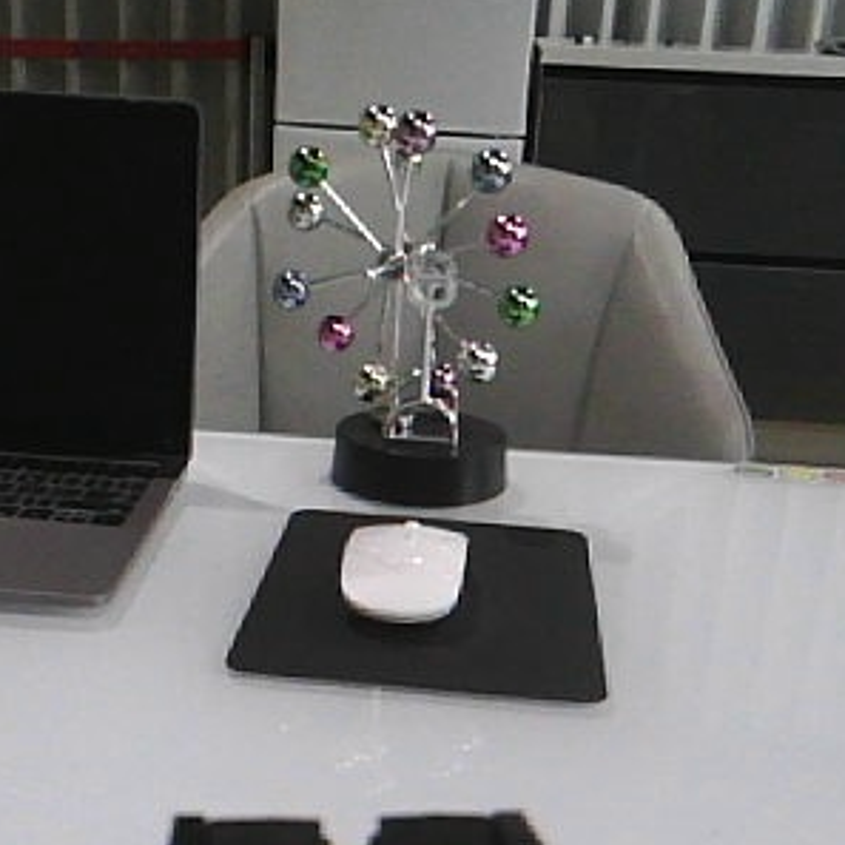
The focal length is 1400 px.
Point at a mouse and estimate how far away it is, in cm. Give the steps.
Location: (402, 567)
Endpoints: (342, 571), (462, 571)
Apparent size = 462 - 342 = 120 px
Real size ≈ 5.6 cm
Distance from the camera = focal length * real size / apparent size = 1400 * 5.6 / 120 = 65.3 cm
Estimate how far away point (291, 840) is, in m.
0.111
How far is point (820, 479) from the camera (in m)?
0.894
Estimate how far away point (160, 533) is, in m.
0.757
